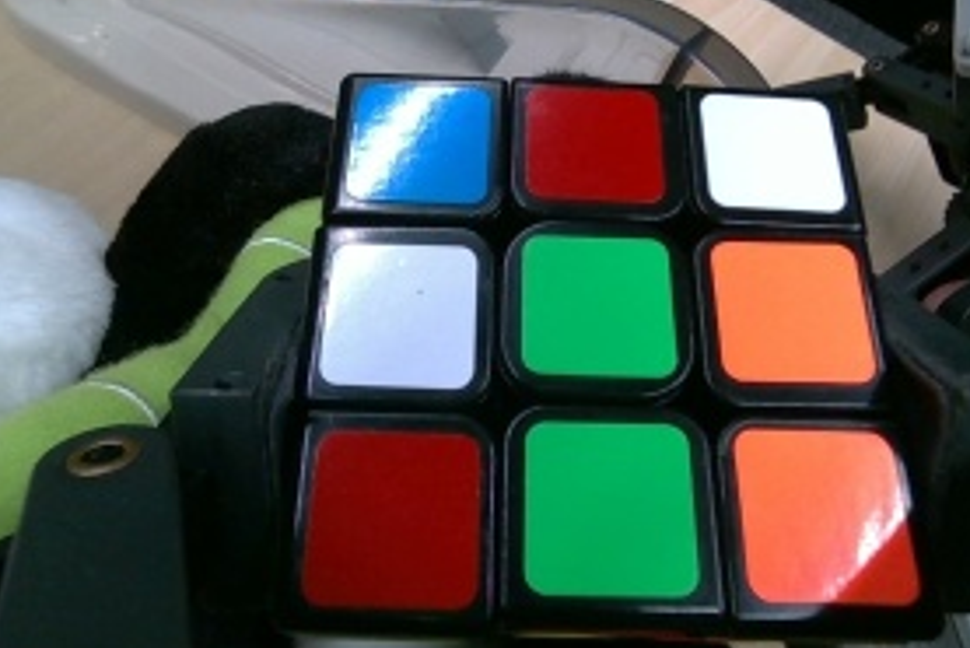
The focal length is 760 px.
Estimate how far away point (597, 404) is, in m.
0.080
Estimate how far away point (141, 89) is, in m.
0.274
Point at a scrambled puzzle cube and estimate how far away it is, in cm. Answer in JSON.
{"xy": [600, 355], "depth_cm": 8.1}
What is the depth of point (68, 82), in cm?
27.4
